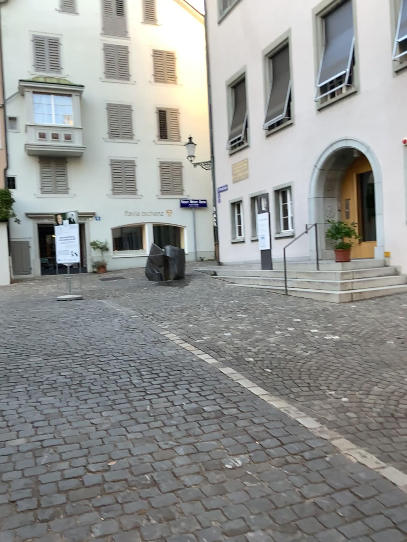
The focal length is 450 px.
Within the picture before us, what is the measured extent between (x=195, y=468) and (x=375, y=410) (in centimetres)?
168

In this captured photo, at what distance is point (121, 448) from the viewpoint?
2998 millimetres

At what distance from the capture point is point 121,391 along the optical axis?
4090 millimetres

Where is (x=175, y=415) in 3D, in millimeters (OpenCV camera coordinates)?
(-211, 1187, 3564)

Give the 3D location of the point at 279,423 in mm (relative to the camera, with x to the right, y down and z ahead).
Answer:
(589, 1208, 3434)

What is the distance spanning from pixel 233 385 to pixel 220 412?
0.71m

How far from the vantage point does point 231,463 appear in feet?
9.25

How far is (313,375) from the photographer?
448 cm

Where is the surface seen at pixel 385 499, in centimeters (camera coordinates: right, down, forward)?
(100, 128, 245)

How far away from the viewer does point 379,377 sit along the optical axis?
432cm

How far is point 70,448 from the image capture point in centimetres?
301

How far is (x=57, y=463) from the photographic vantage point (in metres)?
2.82

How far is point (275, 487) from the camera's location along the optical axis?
257 centimetres

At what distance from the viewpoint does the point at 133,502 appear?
2410 millimetres
